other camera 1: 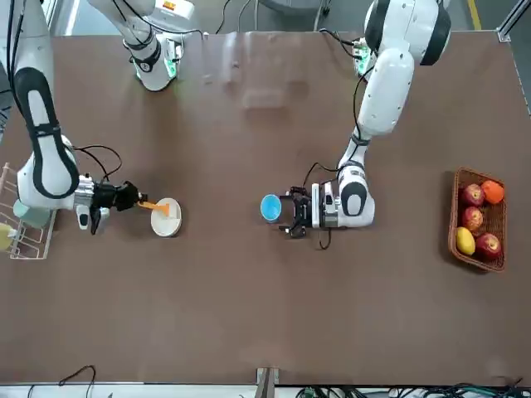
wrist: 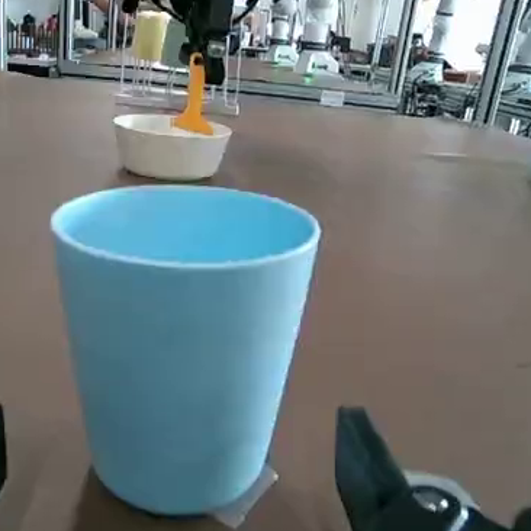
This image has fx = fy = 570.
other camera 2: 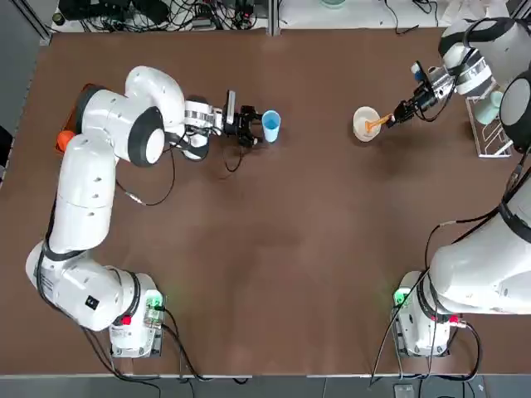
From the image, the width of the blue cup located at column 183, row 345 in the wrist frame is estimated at 2.4 in.
